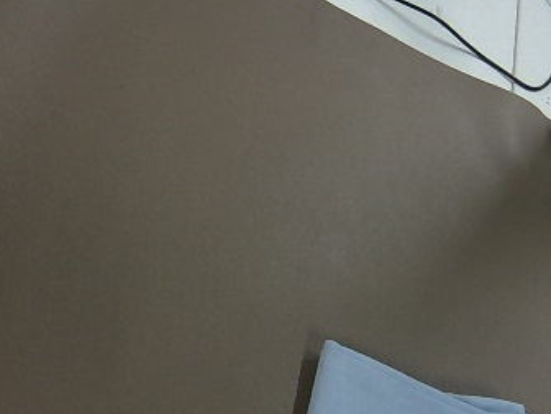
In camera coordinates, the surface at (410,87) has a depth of 43.0cm.
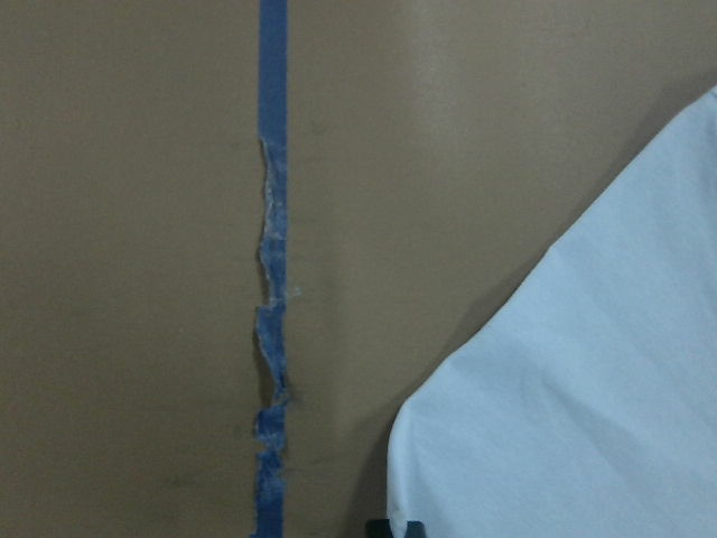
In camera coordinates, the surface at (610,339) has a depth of 19.2cm.
